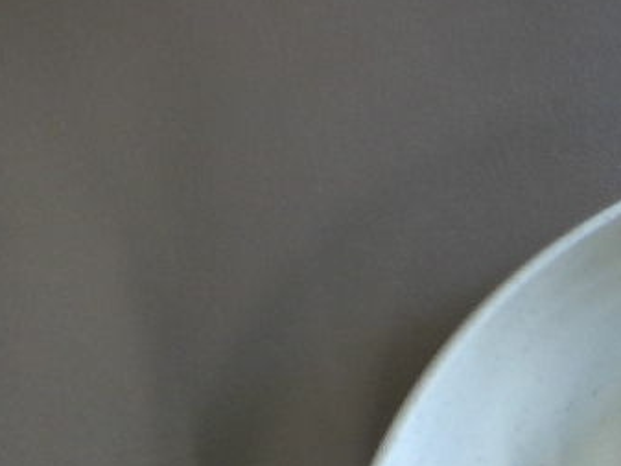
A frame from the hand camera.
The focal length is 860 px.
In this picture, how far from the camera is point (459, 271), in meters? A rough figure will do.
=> That's 0.17 meters.
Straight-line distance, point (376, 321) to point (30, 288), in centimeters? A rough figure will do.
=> 7 centimeters
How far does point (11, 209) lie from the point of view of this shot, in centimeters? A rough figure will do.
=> I'd say 16 centimeters.
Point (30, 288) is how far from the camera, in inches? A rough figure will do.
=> The depth is 6 inches.
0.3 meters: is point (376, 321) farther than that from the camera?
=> No
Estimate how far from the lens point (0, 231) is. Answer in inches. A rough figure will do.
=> Roughly 6 inches from the viewpoint.
